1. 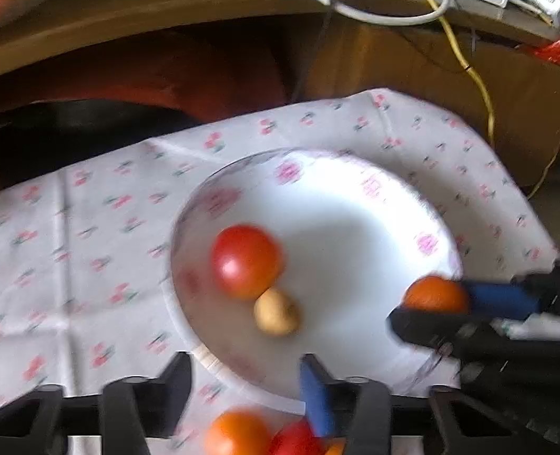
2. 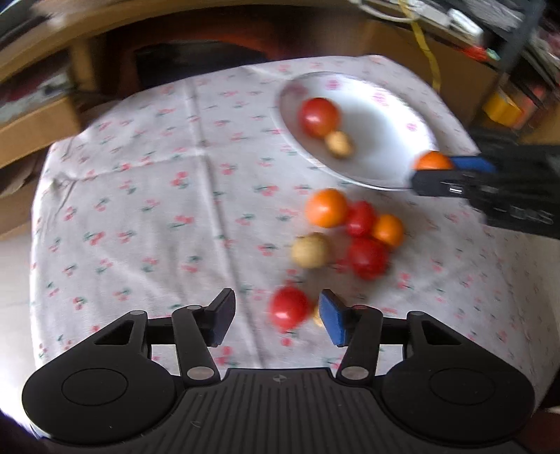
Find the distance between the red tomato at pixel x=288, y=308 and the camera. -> 16.7 cm from the camera.
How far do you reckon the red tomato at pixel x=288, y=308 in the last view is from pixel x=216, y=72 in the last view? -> The distance is about 30.8 cm.
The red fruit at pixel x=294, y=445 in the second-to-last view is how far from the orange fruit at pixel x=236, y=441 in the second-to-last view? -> My estimate is 2.9 cm.
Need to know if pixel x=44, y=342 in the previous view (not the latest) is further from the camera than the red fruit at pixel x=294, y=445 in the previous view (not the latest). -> yes
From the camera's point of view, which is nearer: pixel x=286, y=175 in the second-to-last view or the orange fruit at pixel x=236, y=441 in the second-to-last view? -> The orange fruit at pixel x=236, y=441 in the second-to-last view.
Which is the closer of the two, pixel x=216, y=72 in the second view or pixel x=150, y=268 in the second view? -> Pixel x=150, y=268 in the second view is nearer.
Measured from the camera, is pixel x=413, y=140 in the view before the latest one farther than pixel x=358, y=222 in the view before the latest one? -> yes
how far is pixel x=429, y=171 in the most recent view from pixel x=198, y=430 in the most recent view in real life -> Looks like 18.1 cm.
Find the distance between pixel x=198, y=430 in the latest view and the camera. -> About 4.0 cm from the camera.
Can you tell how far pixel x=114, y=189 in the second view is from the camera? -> It's about 20.3 cm away.
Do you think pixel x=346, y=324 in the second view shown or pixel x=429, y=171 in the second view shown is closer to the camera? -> Pixel x=346, y=324 in the second view shown sits closer.
